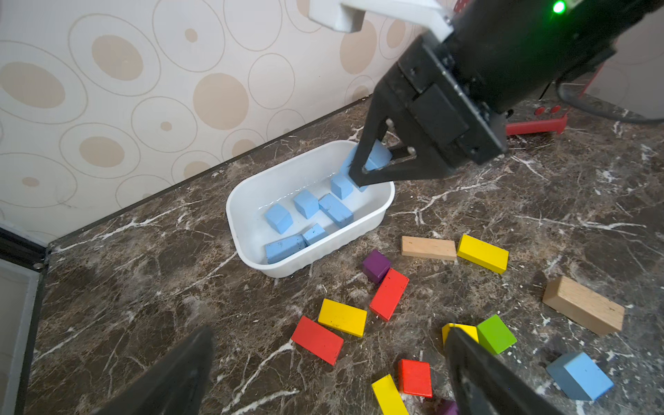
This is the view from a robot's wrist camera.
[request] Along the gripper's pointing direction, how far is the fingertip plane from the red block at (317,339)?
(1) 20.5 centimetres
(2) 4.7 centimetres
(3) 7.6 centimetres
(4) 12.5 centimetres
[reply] 4
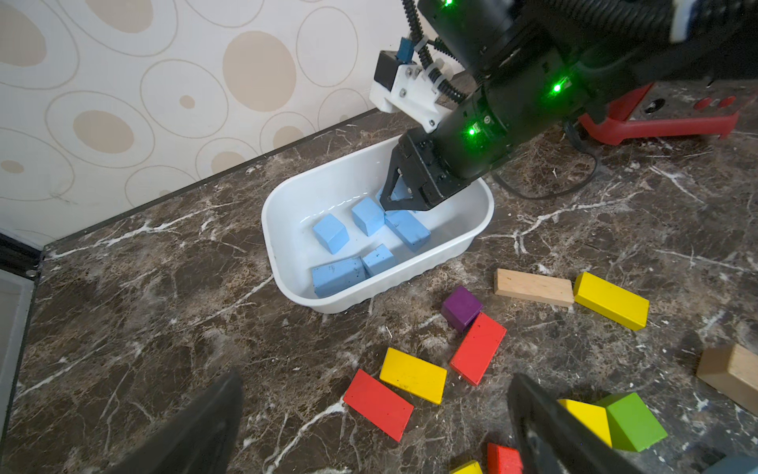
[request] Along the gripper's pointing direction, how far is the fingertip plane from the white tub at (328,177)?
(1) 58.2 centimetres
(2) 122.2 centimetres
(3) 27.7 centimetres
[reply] 3
